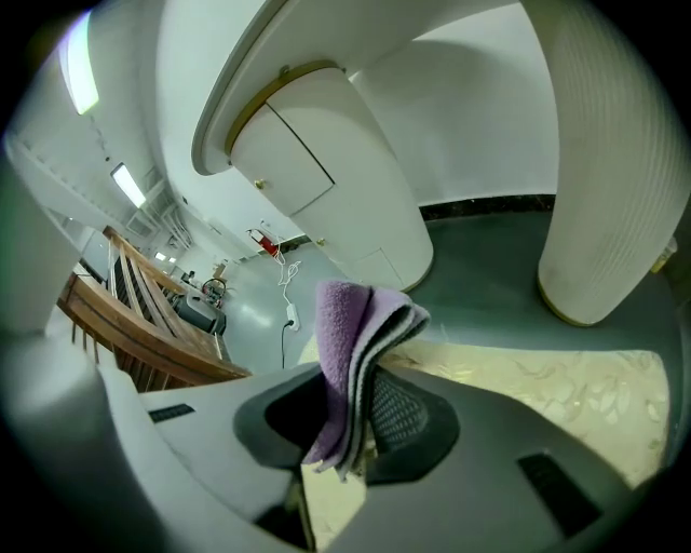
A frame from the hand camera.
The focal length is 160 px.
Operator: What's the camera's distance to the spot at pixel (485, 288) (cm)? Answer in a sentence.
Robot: From the lens, the spot at pixel (485, 288) is about 46.1 cm away.
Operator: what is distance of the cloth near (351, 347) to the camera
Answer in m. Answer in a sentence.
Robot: The distance from the camera to the cloth near (351, 347) is 0.083 m.
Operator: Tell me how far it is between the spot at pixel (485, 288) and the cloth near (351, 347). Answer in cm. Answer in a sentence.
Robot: The 3D distance between the spot at pixel (485, 288) and the cloth near (351, 347) comes to 60.2 cm.
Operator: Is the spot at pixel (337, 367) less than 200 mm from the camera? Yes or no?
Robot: Yes.
